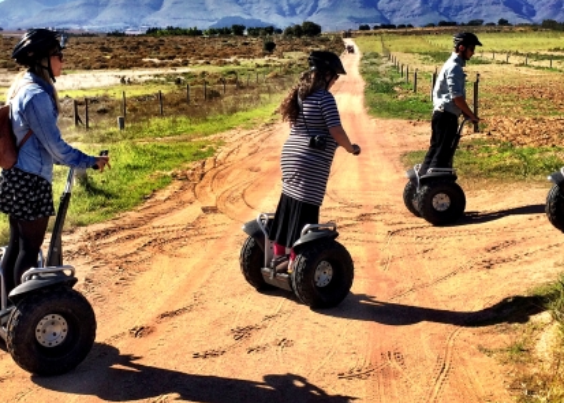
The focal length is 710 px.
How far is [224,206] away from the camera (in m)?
10.2

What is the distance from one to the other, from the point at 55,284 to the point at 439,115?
5.55 metres

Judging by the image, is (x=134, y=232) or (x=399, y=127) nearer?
(x=134, y=232)

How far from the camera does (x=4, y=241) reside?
322 inches

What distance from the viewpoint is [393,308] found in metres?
6.13

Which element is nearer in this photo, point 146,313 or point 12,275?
point 12,275

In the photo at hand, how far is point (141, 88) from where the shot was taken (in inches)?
1519

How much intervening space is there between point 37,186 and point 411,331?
3027 millimetres

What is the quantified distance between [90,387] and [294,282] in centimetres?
194

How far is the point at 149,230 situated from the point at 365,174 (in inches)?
188

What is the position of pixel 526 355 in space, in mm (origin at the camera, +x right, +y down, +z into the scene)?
(1675, 1059, 5133)

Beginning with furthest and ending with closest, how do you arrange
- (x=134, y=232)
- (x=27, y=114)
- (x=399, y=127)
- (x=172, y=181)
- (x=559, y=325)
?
(x=399, y=127), (x=172, y=181), (x=134, y=232), (x=559, y=325), (x=27, y=114)

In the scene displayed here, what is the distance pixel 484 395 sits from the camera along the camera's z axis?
4613 mm

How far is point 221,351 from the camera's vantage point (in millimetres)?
5255

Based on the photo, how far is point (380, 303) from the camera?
6229 mm

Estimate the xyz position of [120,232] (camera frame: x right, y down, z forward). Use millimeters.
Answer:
(-2035, 397, 8778)

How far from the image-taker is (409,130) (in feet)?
58.7

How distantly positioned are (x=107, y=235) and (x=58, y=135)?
14.8ft

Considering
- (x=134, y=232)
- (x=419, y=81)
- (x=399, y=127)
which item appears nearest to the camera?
(x=134, y=232)

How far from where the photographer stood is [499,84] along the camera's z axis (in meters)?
34.1

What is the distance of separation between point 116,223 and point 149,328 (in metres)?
3.81

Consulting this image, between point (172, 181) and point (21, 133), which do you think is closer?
point (21, 133)

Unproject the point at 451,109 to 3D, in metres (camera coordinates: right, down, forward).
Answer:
(1.99, -1.09, 8.53)
